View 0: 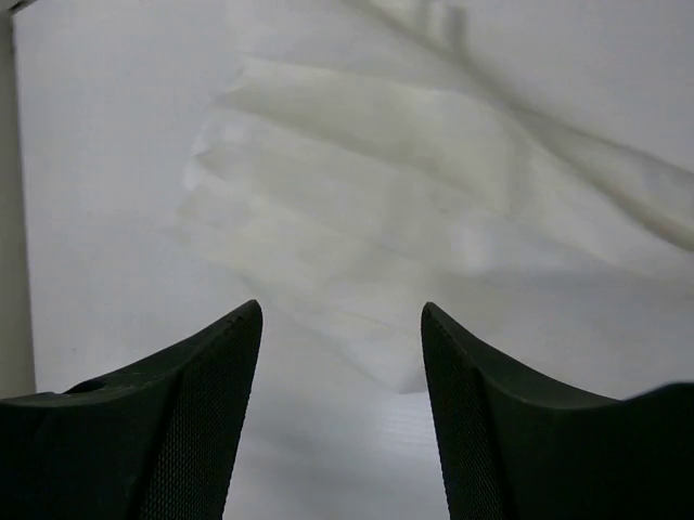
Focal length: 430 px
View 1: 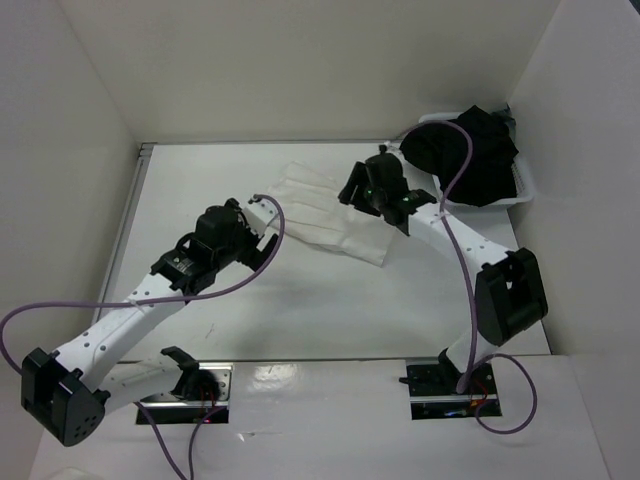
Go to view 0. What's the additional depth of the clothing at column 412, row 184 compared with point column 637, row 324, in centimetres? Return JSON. {"result_cm": 6.3}
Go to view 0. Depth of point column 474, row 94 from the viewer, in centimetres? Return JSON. {"result_cm": 28.1}
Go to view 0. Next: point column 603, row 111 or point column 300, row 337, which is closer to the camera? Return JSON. {"result": "point column 603, row 111"}
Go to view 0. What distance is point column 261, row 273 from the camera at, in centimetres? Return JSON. {"result_cm": 37.5}
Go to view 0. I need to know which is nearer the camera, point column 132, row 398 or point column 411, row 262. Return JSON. {"result": "point column 132, row 398"}
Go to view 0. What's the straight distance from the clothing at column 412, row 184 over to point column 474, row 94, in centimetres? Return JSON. {"result_cm": 7.2}
